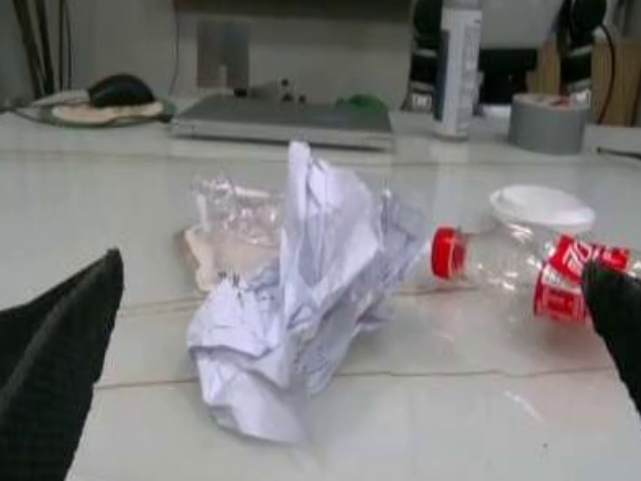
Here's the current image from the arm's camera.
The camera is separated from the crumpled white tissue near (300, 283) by 14 in.
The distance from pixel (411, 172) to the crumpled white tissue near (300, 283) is 14 in.
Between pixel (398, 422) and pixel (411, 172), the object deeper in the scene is pixel (411, 172).
